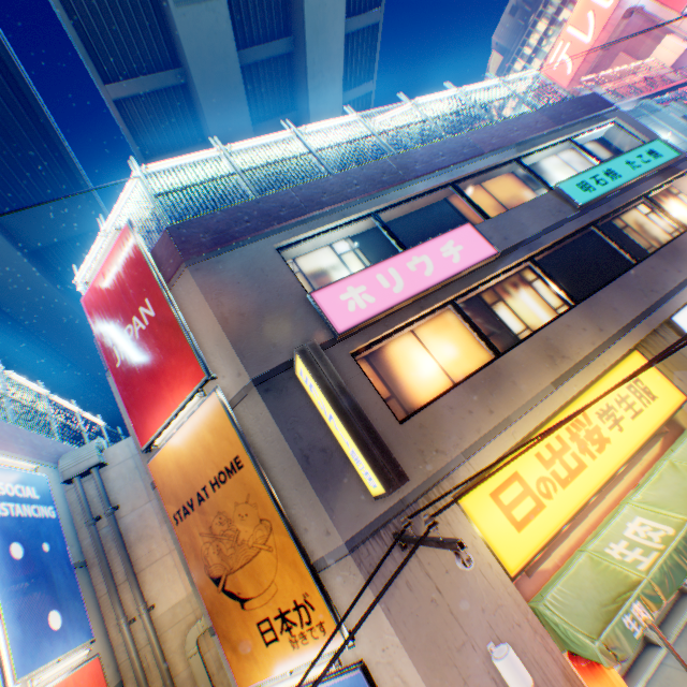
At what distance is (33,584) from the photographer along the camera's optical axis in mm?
7234

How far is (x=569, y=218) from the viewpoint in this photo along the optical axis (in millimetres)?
9312

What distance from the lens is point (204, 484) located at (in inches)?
248

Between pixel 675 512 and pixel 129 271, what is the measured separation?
36.3ft

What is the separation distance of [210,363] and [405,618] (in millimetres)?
5154

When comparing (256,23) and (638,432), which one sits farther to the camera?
(256,23)

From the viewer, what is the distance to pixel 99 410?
34.3m

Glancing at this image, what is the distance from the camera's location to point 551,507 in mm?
5812

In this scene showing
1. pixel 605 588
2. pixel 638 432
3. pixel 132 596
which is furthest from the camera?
pixel 132 596

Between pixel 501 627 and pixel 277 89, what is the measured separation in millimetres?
22697

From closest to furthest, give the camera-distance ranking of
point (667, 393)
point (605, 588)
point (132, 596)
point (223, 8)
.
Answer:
1. point (605, 588)
2. point (667, 393)
3. point (132, 596)
4. point (223, 8)

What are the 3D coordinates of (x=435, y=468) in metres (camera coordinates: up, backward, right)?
(-2.09, -5.74, 1.53)

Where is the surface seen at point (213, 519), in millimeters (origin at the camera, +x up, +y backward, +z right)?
(-3145, -6156, -2337)

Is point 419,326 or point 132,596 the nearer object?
point 419,326

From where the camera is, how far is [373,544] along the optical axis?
5.11m

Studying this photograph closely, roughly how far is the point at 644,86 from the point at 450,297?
121 ft

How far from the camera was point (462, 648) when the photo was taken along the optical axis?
4.66 meters

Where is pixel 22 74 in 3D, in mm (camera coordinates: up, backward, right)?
(10482, -13391, -12533)

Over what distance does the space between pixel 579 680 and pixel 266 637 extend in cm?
451

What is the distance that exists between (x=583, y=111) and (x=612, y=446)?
12194mm

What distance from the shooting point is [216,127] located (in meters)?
16.4

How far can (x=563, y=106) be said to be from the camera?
12164 mm

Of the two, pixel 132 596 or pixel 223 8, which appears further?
pixel 223 8
